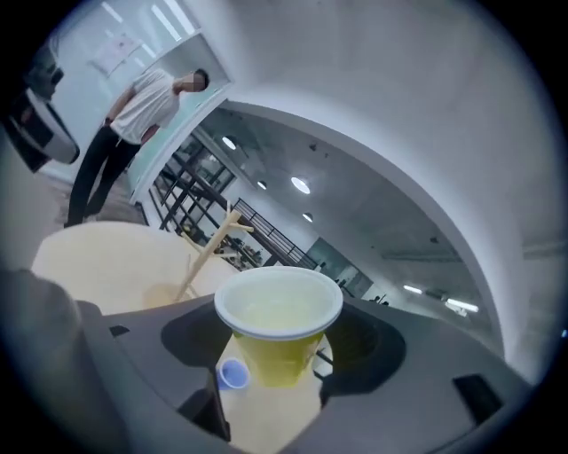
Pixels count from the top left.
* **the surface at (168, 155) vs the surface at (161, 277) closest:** surface at (161, 277)
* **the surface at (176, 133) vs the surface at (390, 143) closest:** surface at (390, 143)
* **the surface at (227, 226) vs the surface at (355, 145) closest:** surface at (227, 226)
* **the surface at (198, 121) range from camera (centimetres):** 143.6
